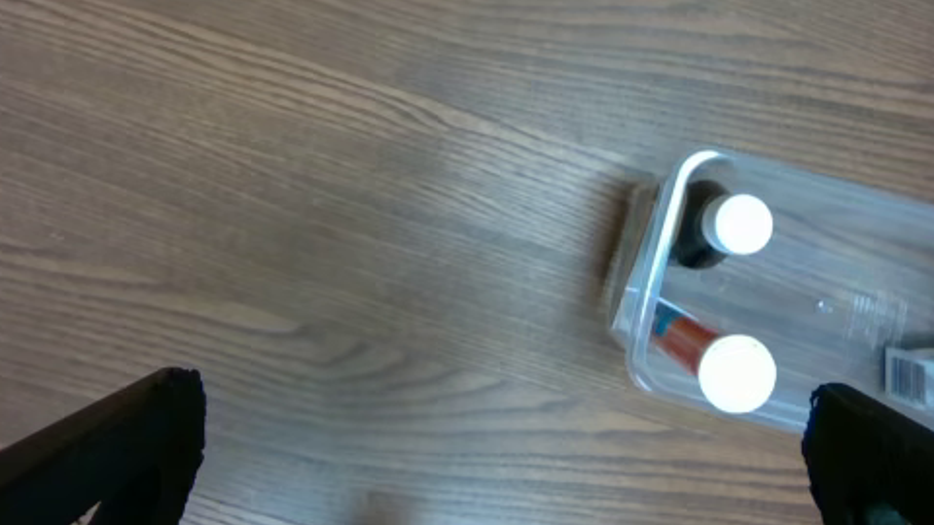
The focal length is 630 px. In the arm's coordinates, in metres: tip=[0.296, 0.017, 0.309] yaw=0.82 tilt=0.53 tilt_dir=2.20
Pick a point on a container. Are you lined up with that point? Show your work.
Container: at (882, 271)
Where the gripper would land: (448, 267)
Gap right in the image: about 0.301 m
Gap up in the image: about -0.002 m
Image right, in the arm's axes = (cos(yaw), sin(yaw)) = (cos(0.82), sin(0.82)) = (0.682, 0.731)
Image up, in the arm's axes = (-sin(yaw), cos(yaw)) = (-0.731, 0.682)
Move = gap right * image right + gap up * image up = 0.301 * (0.682, 0.731) + (-0.002) * (-0.731, 0.682) = (0.207, 0.219) m
New position = tip + move = (0.296, 0.017) + (0.207, 0.219) = (0.503, 0.236) m
Length of the move = sqrt(0.207^2 + 0.219^2) = 0.301 m
Lined up (within 0.02 m)? 0.301 >= 0.02, so no
